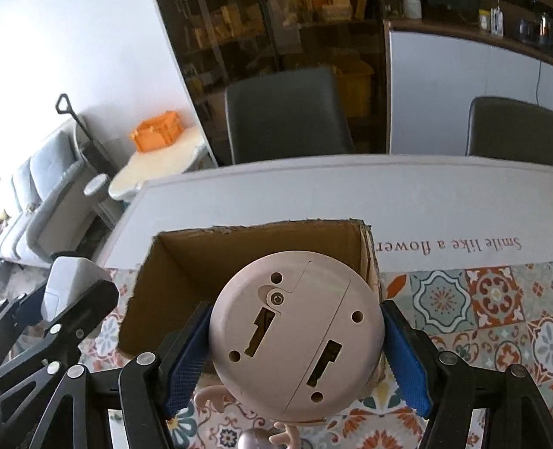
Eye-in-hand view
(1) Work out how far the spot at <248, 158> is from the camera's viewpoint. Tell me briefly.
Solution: Somewhere near 90.3 cm.
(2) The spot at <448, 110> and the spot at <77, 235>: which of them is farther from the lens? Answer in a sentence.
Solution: The spot at <77, 235> is deeper.
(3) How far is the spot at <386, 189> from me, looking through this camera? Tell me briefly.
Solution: Somewhere near 47.1 cm.
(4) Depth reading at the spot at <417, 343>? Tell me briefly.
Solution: Roughly 7.2 cm.
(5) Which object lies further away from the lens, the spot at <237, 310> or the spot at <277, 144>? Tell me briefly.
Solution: The spot at <277, 144>.
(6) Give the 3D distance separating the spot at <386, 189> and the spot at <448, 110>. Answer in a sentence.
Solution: It comes to 65.6 cm.
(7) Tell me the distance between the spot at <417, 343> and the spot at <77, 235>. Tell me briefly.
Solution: Roughly 222.3 cm in a straight line.
